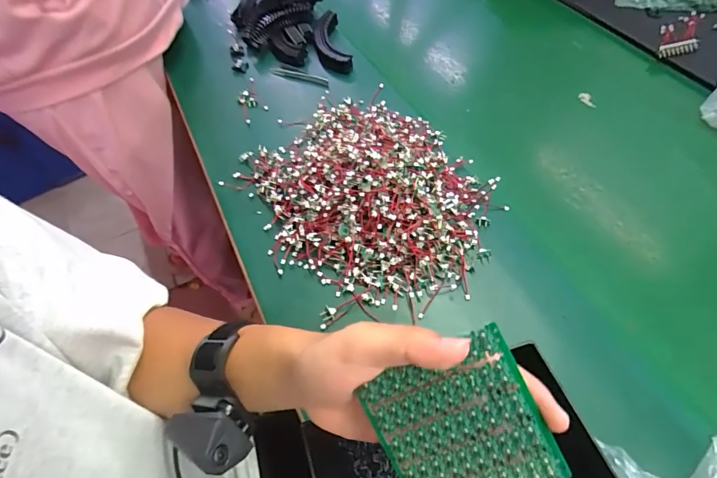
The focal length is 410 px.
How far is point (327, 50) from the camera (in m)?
0.644
